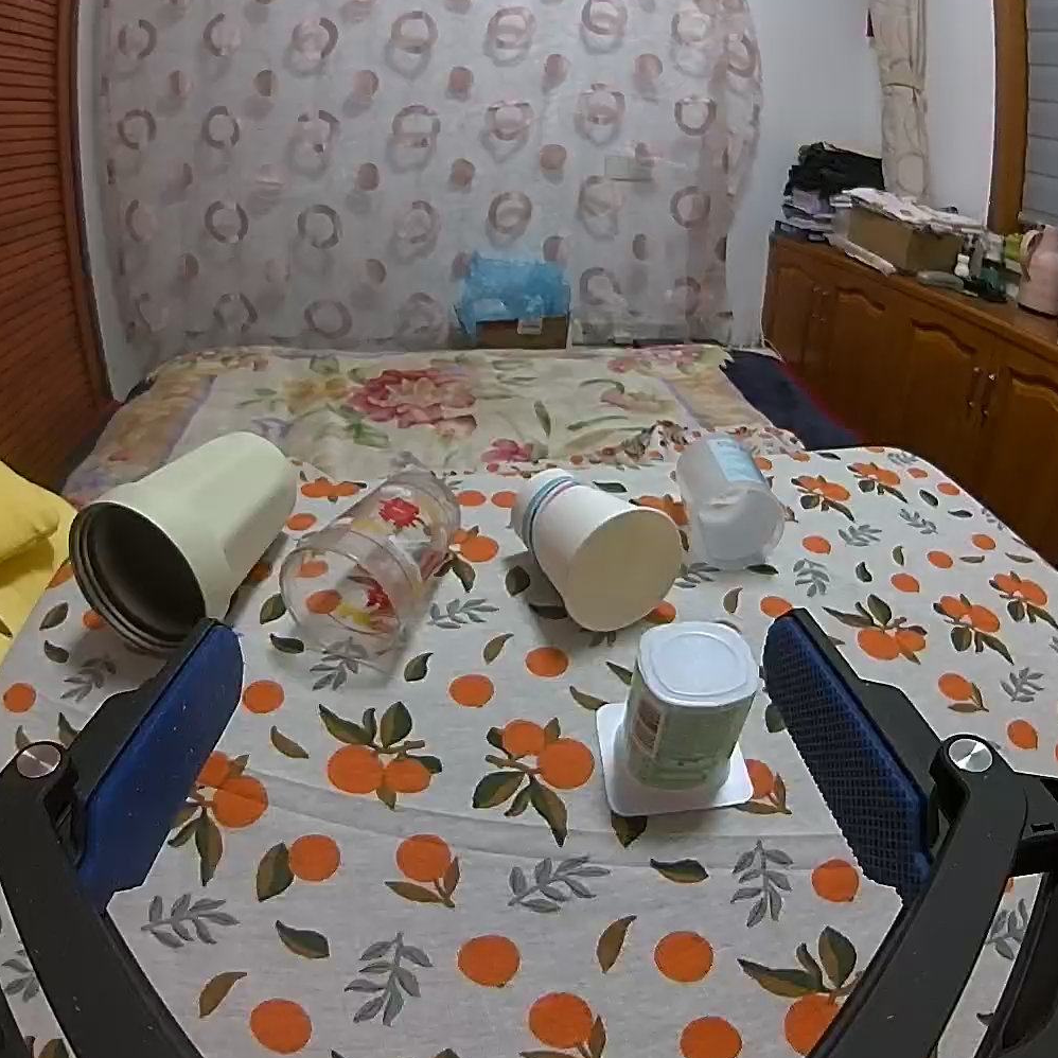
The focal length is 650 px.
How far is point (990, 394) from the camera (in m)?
1.26
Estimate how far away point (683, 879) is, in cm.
19.8
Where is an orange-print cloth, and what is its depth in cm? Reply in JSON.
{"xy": [397, 866], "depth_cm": 20.5}
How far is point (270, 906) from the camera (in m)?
0.18
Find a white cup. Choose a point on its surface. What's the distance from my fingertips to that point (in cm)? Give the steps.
Where the fingertips would meet: pixel (504, 607), depth ≈ 13.1 cm
White cup: pixel (609, 556), depth ≈ 31.3 cm
Ahead = object depth - fingertip depth = 31.3 - 13.1 = 18.2 cm
Right of the fingertips ≈ 5.1 cm
Down from the fingertips ≈ 2.3 cm
Straight-line distance = √(ahead² + right² + down²) = √(18.2² + 5.1² + 2.3²) = 19.0 cm
